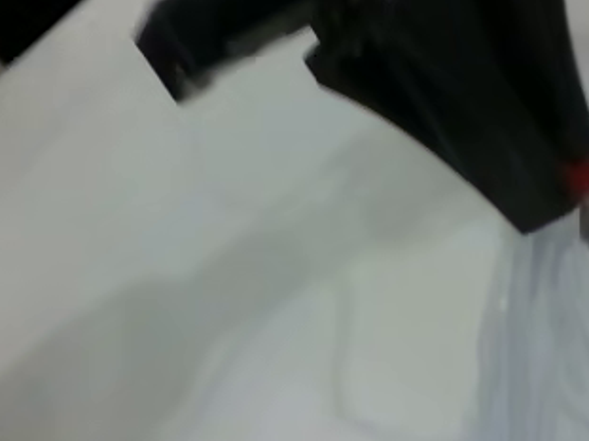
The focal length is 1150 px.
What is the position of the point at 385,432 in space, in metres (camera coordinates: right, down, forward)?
(0.031, 0.073, 0.392)

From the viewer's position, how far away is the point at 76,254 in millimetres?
567

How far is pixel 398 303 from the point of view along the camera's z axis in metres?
0.423

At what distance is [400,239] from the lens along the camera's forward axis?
1.453 feet

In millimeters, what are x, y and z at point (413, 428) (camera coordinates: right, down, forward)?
(40, 70, 385)

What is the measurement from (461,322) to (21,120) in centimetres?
37.1

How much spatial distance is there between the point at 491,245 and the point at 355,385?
7.0 cm

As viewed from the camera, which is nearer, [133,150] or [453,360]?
[453,360]

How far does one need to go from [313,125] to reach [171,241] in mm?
84

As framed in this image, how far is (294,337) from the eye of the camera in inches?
17.53

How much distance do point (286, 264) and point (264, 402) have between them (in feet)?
0.211

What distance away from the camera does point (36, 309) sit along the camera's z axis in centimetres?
55.8

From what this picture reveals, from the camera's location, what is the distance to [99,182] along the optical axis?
0.593 meters

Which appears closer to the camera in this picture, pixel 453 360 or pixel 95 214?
pixel 453 360

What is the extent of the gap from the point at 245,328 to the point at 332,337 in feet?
0.152

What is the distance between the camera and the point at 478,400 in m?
0.372

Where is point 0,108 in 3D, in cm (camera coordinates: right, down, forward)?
(-17.8, -6.8, 70.8)

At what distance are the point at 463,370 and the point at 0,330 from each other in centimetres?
26.9

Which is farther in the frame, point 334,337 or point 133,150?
point 133,150

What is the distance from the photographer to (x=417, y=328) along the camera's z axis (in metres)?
0.410

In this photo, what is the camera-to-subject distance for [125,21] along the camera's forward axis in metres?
0.679
